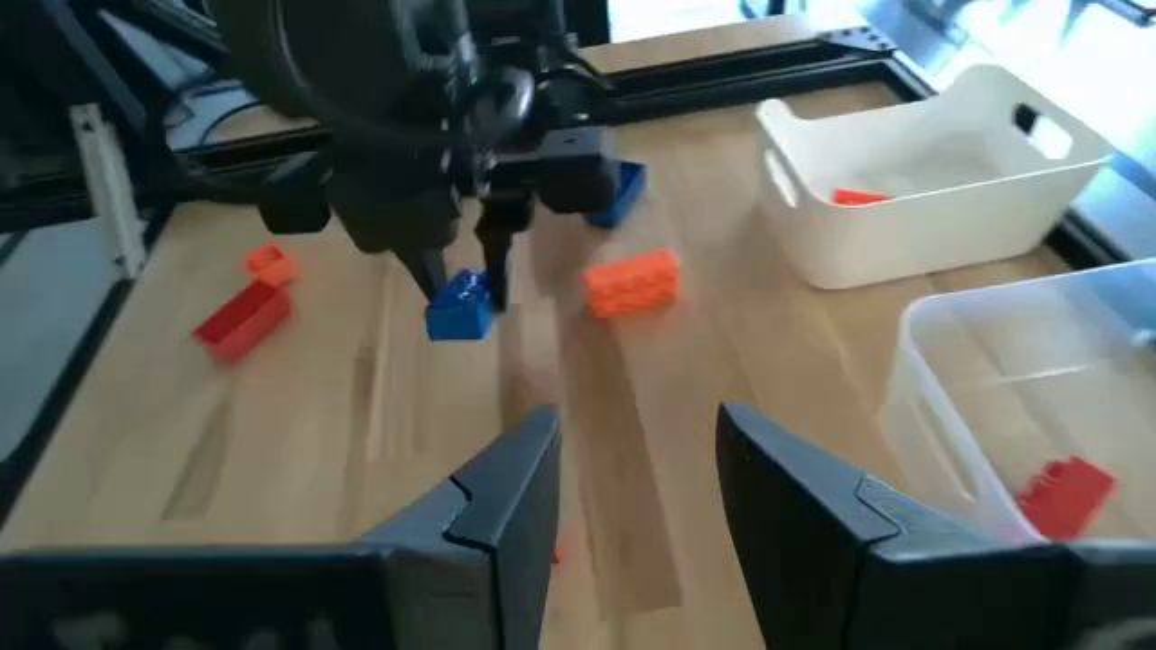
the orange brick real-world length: 67 mm
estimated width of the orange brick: 35 mm
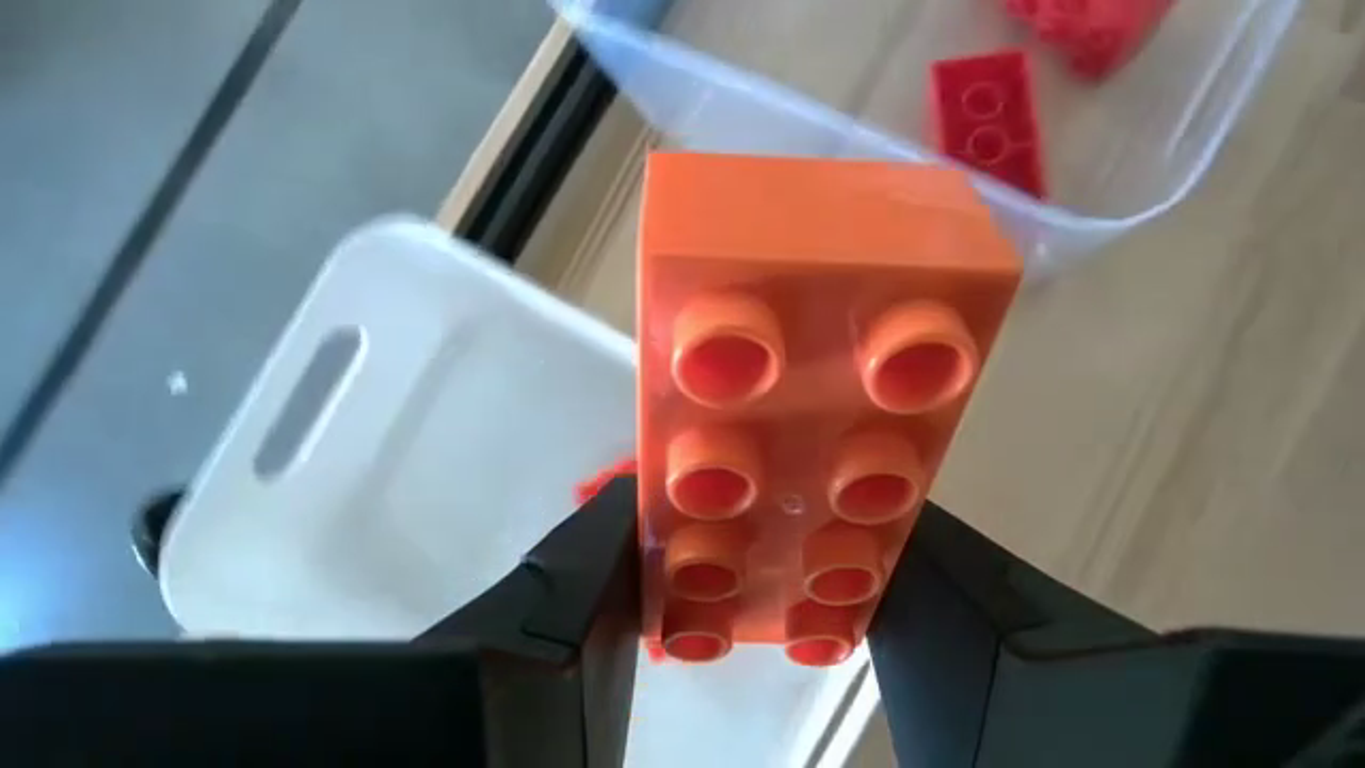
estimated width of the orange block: 30 mm
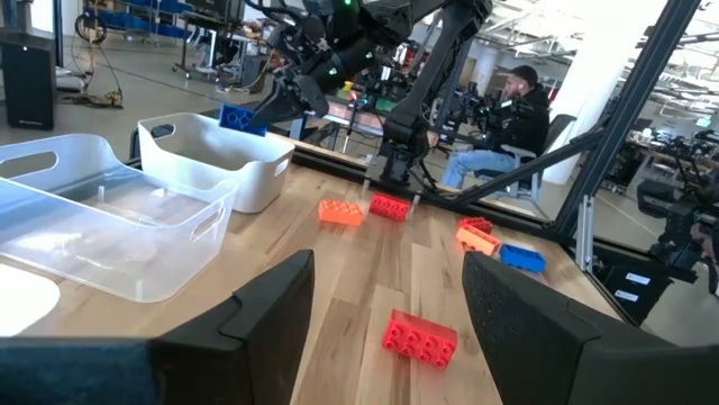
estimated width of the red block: 36 mm
